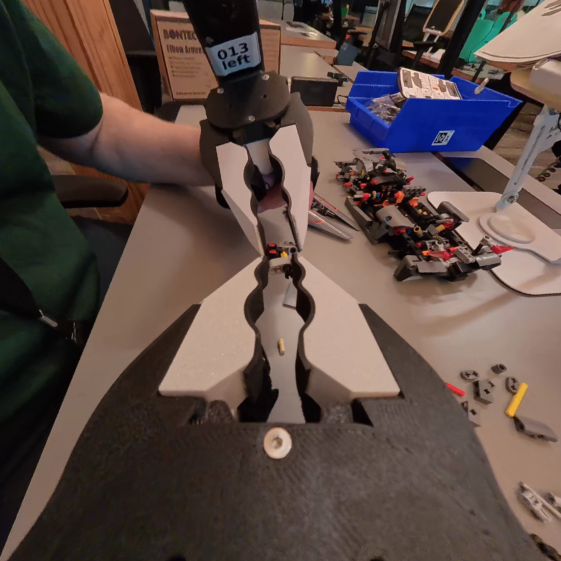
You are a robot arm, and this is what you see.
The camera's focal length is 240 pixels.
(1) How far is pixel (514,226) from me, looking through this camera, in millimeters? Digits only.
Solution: 354
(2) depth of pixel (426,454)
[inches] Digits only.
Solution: 2.0
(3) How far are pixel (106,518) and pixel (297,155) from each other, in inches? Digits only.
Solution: 8.0
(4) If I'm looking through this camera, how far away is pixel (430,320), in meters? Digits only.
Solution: 0.252
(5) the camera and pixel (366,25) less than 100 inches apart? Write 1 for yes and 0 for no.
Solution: 0
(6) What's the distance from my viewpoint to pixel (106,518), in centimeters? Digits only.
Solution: 4.0
